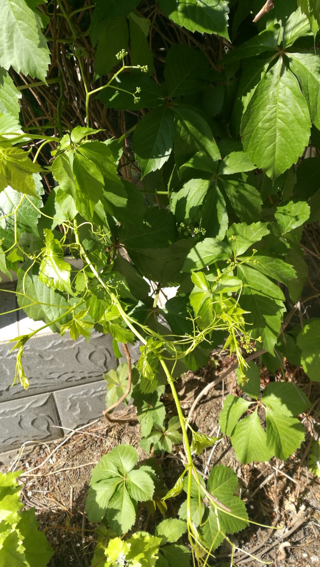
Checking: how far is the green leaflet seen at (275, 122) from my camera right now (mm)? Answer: 522 mm
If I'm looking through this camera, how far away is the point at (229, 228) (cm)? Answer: 56 cm
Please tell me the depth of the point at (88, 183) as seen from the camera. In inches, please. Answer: 18 in
